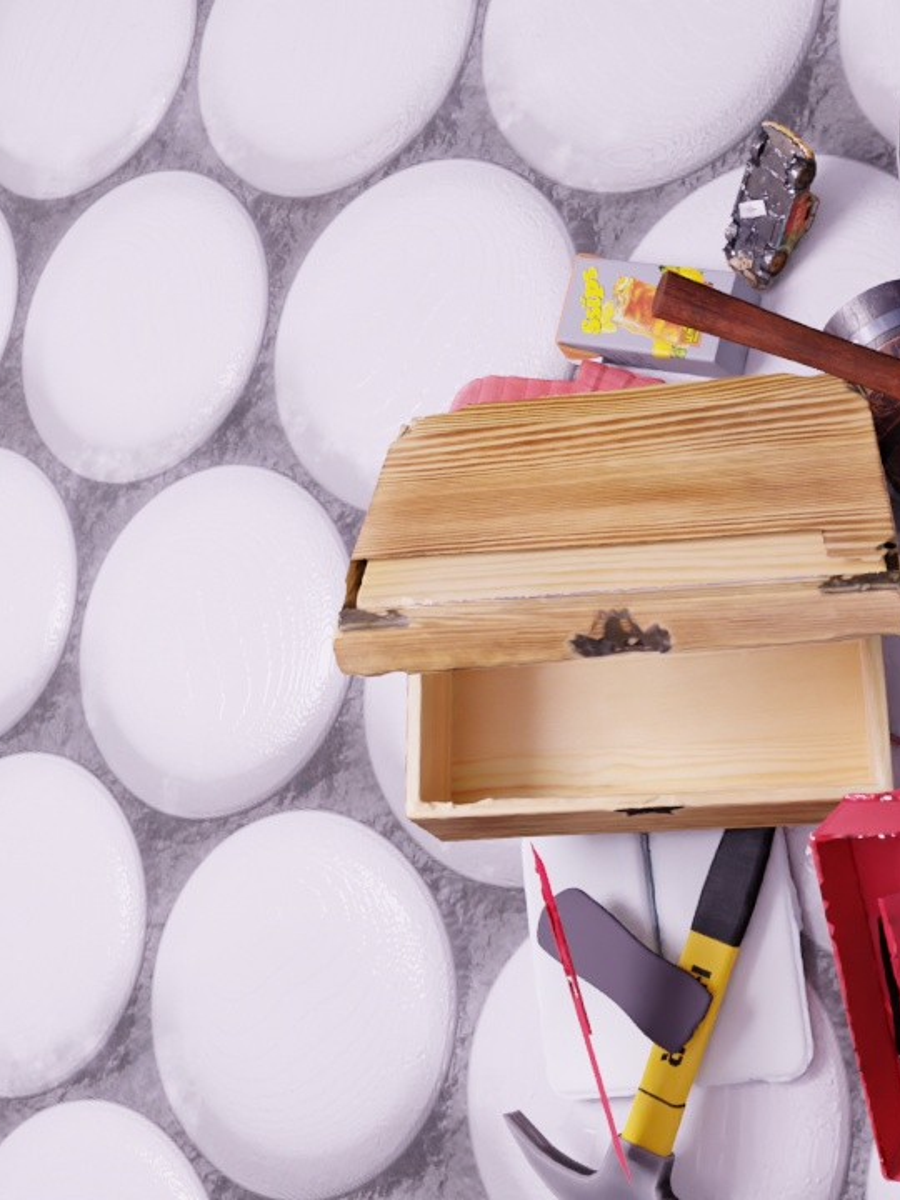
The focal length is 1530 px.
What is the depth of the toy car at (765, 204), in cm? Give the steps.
Edges: (796, 132), (751, 288)
True span ≈ 10.7 cm
Span in pixels = √((796 − 751)² + (288 − 132)²) = 162 px
Depth = focal length × true span ÷ span in pixels = 1530 × 10.7 ÷ 162 = 101.1 cm
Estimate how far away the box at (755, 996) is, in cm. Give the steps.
Edges: (530, 977), (805, 975)
True span ≈ 17.6 cm
Span in pixels = √((805 − 530)² + (977 − 975)²) = 275 px
Depth = focal length × true span ÷ span in pixels = 1530 × 17.6 ÷ 275 = 97.9 cm
